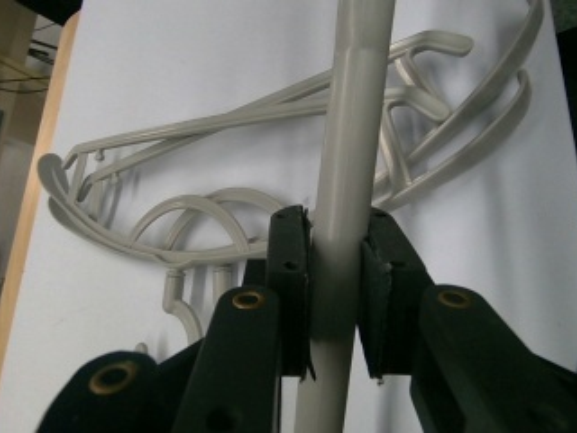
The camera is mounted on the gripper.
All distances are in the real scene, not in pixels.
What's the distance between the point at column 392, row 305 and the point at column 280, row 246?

1.1 in

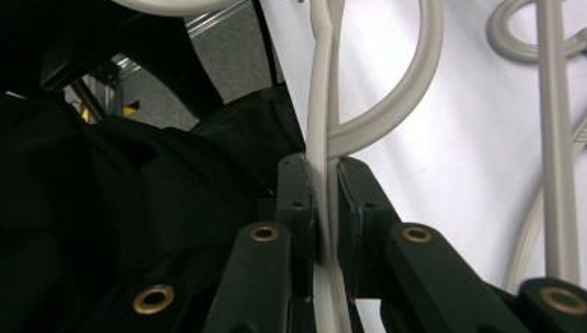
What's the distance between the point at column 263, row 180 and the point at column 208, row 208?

4.2 in

